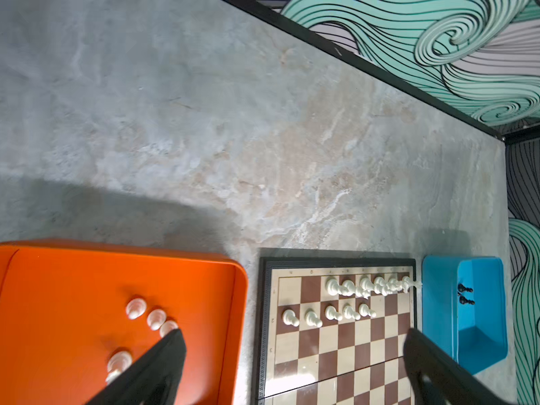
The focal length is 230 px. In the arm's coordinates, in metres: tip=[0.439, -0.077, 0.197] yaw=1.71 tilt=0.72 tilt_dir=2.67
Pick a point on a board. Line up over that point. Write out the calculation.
Board: pixel (338, 363)
Where the gripper would land: (217, 274)
Gap right in the picture: about 0.162 m
Gap up in the picture: about -0.123 m
Picture right, in the arm's axes = (cos(yaw), sin(yaw)) = (cos(1.71), sin(1.71)) = (-0.139, 0.990)
Picture up, in the arm's axes = (-sin(yaw), cos(yaw)) = (-0.990, -0.139)
Move = gap right * picture right + gap up * picture up = 0.162 * (-0.139, 0.990) + (-0.123) * (-0.990, -0.139) = (0.099, 0.177) m
Goal = tip + move = (0.439, -0.077) + (0.099, 0.177) = (0.538, 0.100) m
Distance to move = sqrt(0.099^2 + 0.177^2) = 0.203 m
Lined up before moving (within 0.02 m)? 0.203 >= 0.02, so no
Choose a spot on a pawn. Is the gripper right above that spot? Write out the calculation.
Pawn: pixel (365, 311)
Where the gripper would land: (217, 274)
Gap right in the picture: about 0.202 m
Gap up in the picture: about -0.062 m
Picture right, in the arm's axes = (cos(yaw), sin(yaw)) = (cos(1.71), sin(1.71)) = (-0.139, 0.990)
Picture up, in the arm's axes = (-sin(yaw), cos(yaw)) = (-0.990, -0.139)
Move = gap right * picture right + gap up * picture up = 0.202 * (-0.139, 0.990) + (-0.062) * (-0.990, -0.139) = (0.033, 0.209) m
Goal = tip + move = (0.439, -0.077) + (0.033, 0.209) = (0.472, 0.132) m
Distance to move = sqrt(0.033^2 + 0.209^2) = 0.212 m
Lined up (within 0.02 m)? 0.212 >= 0.02, so no
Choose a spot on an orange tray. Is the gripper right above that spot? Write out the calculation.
Orange tray: pixel (54, 290)
Where the gripper would land: (217, 274)
Gap right in the picture: about -0.134 m
Gap up in the picture: about -0.003 m
Picture right, in the arm's axes = (cos(yaw), sin(yaw)) = (cos(1.71), sin(1.71)) = (-0.139, 0.990)
Picture up, in the arm's axes = (-sin(yaw), cos(yaw)) = (-0.990, -0.139)
Move = gap right * picture right + gap up * picture up = -0.134 * (-0.139, 0.990) + (-0.003) * (-0.990, -0.139) = (0.022, -0.132) m
Goal = tip + move = (0.439, -0.077) + (0.022, -0.132) = (0.461, -0.209) m
Distance to move = sqrt(0.022^2 + (-0.132)^2) = 0.134 m
Lined up (within 0.02 m)? 0.134 >= 0.02, so no
